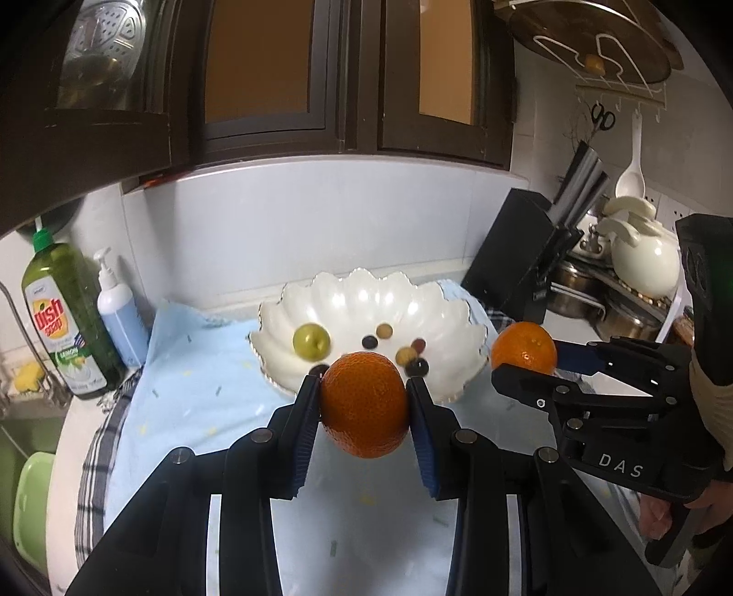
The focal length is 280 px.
* **pixel of the green fruit:** (312,342)
* **pixel of the black knife block:** (518,262)
* **light blue cloth (x, y):** (197,394)
* **white scalloped bowl position in the image:** (440,317)
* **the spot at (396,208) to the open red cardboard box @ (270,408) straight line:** open red cardboard box not visible
* **line length the spot at (343,509) to the spot at (243,286):** 33.9 centimetres
* **camera depth of the spot at (453,522):** 18.6 centimetres
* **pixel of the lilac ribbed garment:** not found
